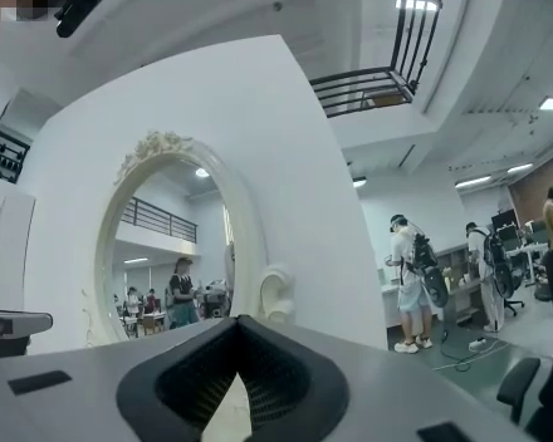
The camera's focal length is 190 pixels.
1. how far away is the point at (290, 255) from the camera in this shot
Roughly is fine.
14 in.
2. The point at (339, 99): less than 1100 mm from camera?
Nope
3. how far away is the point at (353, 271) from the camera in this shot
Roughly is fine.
The point at (353, 271) sits about 14 in away.
